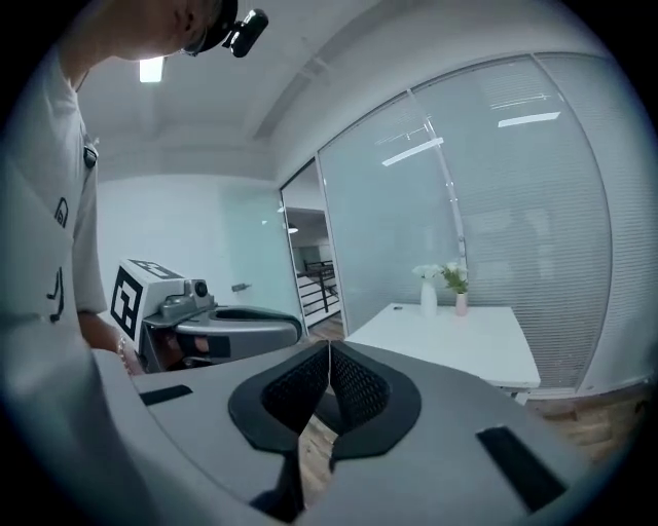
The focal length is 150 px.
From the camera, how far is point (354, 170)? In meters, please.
1.171m
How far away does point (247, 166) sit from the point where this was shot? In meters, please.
1.705m
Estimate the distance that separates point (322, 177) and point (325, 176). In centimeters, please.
4.0cm
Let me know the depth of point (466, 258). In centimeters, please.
74.3cm
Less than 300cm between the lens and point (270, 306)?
Yes
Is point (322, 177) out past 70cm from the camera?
Yes
